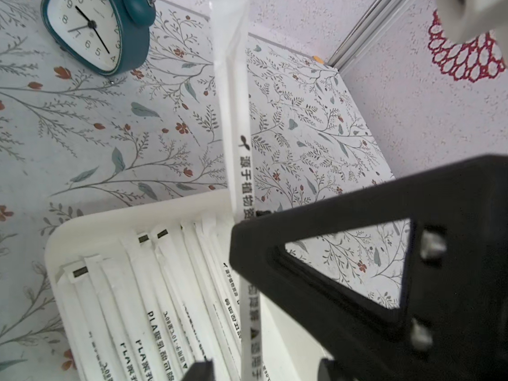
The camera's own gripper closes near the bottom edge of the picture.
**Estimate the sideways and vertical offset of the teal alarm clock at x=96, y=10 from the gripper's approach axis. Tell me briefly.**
Move 0.169 meters to the left and 0.115 meters up.

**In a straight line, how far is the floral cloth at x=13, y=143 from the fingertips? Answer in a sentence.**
Right now, the floral cloth at x=13, y=143 is 0.274 meters from the gripper tips.

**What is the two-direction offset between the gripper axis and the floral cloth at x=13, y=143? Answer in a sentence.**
Move the gripper 0.209 meters to the left and 0.022 meters up.

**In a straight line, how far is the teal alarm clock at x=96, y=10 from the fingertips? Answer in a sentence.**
Right now, the teal alarm clock at x=96, y=10 is 0.342 meters from the gripper tips.

